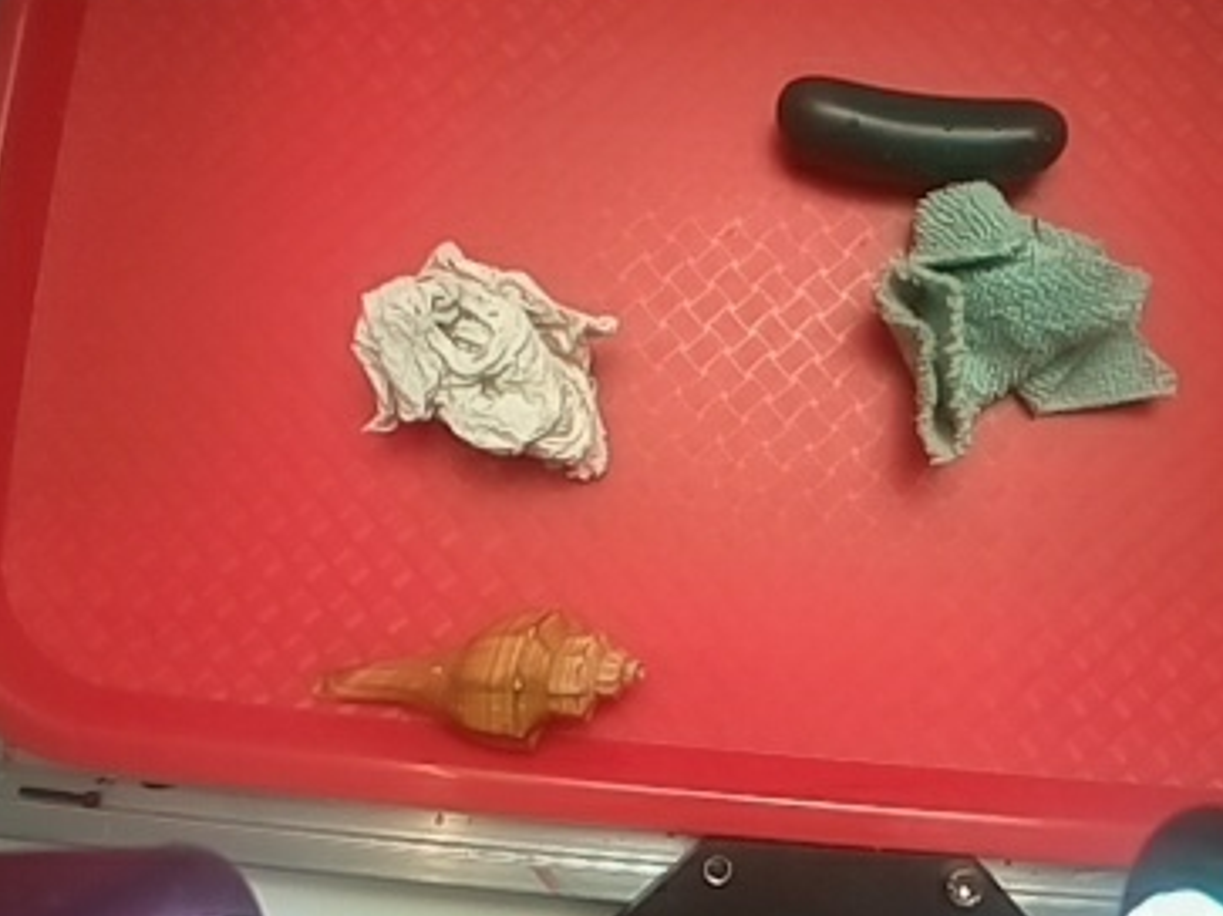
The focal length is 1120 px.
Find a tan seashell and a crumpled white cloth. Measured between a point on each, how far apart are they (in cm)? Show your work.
Tan seashell: pixel (503, 678), depth ≈ 26.9 cm
Crumpled white cloth: pixel (490, 355), depth ≈ 26.5 cm
Offset across the image ≈ 7.8 cm
Depth offset = 26.9 - 26.5 = 0.4 cm
Distance = sqrt(offset across the image^2 + depth offset^2) = sqrt(7.8^2 + 0.4^2) = 7.8 cm
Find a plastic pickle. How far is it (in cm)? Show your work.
Position in the image: (921, 129)
Opposite edges: (778, 126), (1059, 156)
Size in pixels = sqrt((1059 - 778)^2 + (156 - 126)^2) = 283 px
True size ≈ 7.3 cm
Distance from the camera = focal length * true size / size in pixels = 1120 * 7.3 / 283 = 28.9 cm
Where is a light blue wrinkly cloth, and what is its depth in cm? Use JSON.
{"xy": [1009, 324], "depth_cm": 27.1}
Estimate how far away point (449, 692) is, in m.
0.277
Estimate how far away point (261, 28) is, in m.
0.305
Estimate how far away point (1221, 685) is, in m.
0.285
